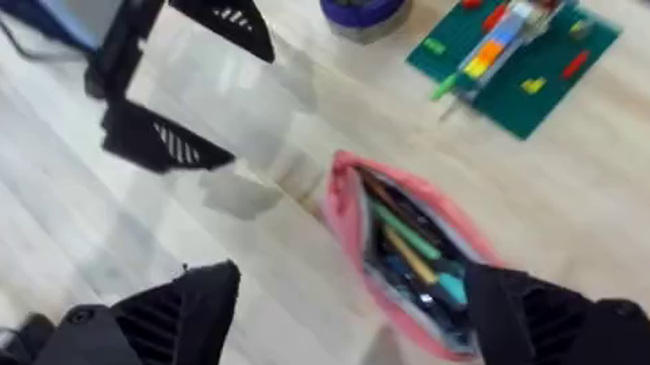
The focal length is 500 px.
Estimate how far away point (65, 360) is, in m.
0.123
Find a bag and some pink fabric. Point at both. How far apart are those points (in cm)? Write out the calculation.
Bag: pixel (410, 238), depth ~ 46.9 cm
Pink fabric: pixel (339, 203), depth ~ 45.4 cm
Offset in the image plane ~ 7.4 cm
Depth offset = 46.9 - 45.4 = 1.5 cm
Distance = sqrt(offset in the image plane**2 + depth offset**2) = sqrt(7.4**2 + 1.5**2) = 7.6 cm
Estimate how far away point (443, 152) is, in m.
0.522
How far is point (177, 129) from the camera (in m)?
0.398
